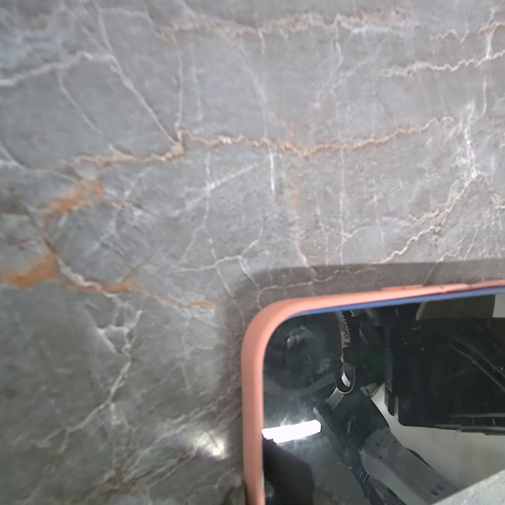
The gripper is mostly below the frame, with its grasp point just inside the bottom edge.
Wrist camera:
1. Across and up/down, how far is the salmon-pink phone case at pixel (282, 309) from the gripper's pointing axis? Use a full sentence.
The in-plane displacement from the gripper axis to the salmon-pink phone case at pixel (282, 309) amounts to 0.003 m right and 0.047 m up.
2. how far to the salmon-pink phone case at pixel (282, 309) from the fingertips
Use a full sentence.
The salmon-pink phone case lies roughly 0.050 m from the fingertips.
